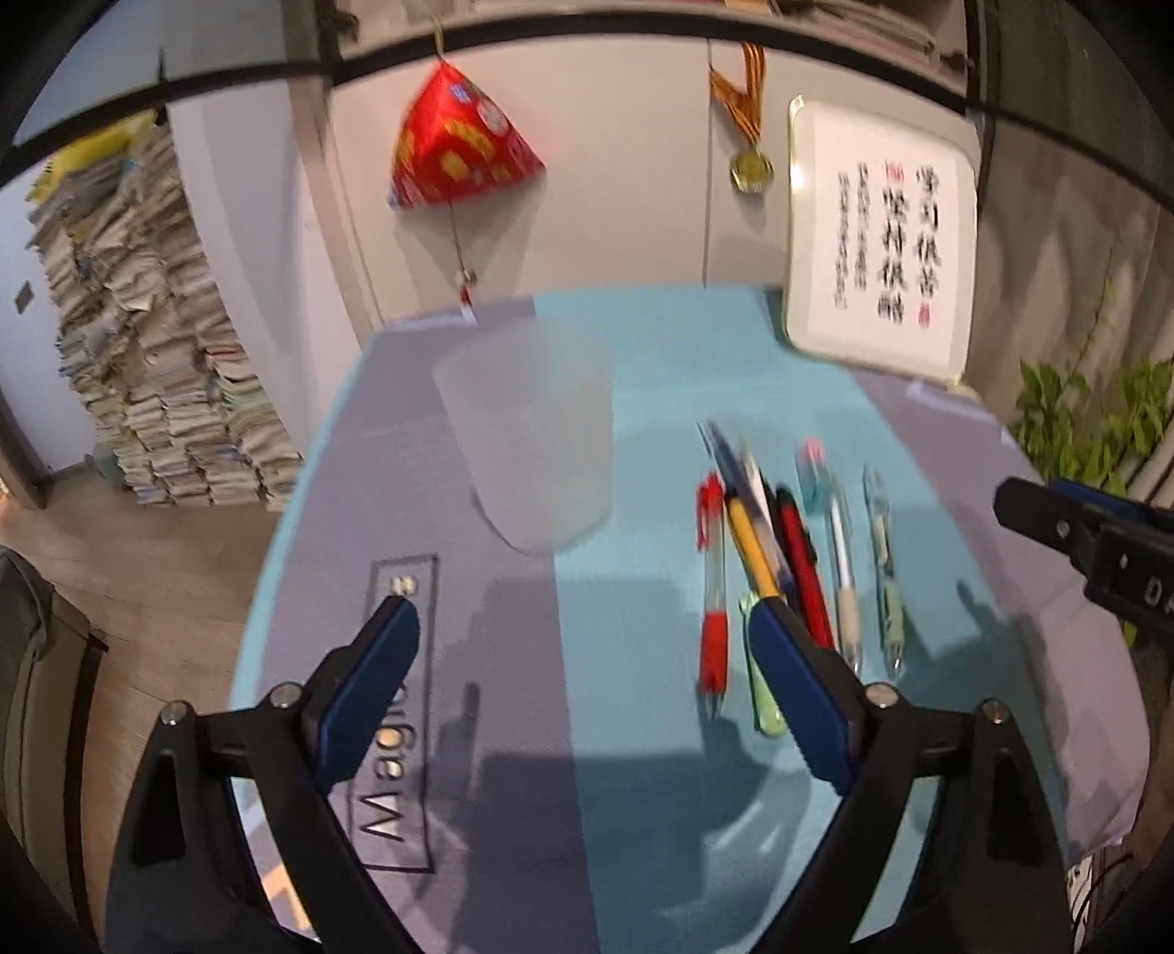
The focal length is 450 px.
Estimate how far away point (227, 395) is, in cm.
74.3
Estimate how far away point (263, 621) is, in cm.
20.0
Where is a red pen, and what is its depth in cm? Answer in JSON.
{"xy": [711, 501], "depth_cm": 24.1}
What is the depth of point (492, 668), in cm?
18.7
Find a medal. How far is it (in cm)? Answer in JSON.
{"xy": [752, 170], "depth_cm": 49.4}
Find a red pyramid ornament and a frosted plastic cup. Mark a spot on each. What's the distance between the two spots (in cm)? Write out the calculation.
Red pyramid ornament: at (458, 147), depth ≈ 36.8 cm
Frosted plastic cup: at (536, 452), depth ≈ 17.9 cm
Difference in the image plane ≈ 36.1 cm
Depth difference = 36.8 - 17.9 = 18.9 cm
Total distance = √(difference in the image plane² + depth difference²) = √(36.1² + 18.9²) = 40.7 cm
